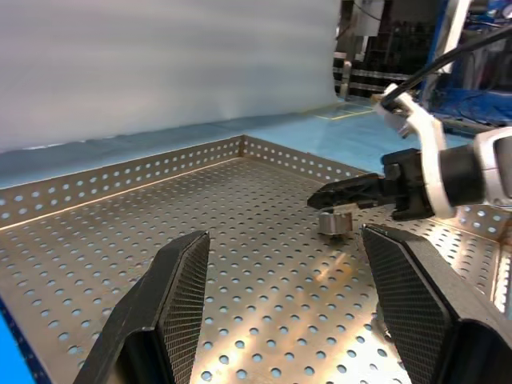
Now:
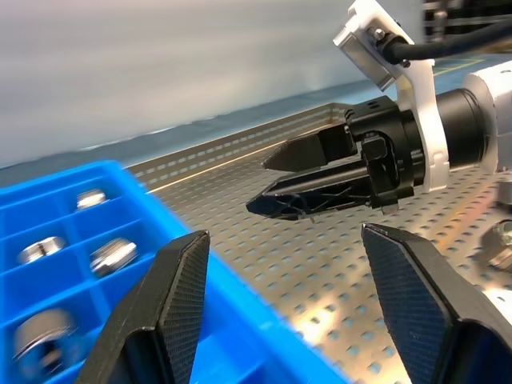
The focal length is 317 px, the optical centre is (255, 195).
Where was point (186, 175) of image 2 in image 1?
[64, 206]
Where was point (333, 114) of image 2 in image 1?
[243, 147]
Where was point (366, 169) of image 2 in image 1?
moved
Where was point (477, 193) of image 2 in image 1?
hidden
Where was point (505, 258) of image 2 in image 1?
hidden
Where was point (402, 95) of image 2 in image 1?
moved
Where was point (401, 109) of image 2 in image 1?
moved
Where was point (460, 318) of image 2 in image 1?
on the gripper
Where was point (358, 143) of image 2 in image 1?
moved
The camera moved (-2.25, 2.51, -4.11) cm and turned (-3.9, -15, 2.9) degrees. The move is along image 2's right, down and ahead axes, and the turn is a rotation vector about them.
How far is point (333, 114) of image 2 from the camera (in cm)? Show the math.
In image 1: (243, 147)
Lens distortion: small
Without the rotation = (243, 147) rotated by (3.9, 15, -2.9) degrees = (324, 122)
Shift in x = 324 - 333 = -9 px, too small to triangulate
Depth by eye ≈ 63.9 cm
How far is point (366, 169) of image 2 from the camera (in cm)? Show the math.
In image 1: it moved, so can't triangulate
Depth by eye ≈ 17.3 cm
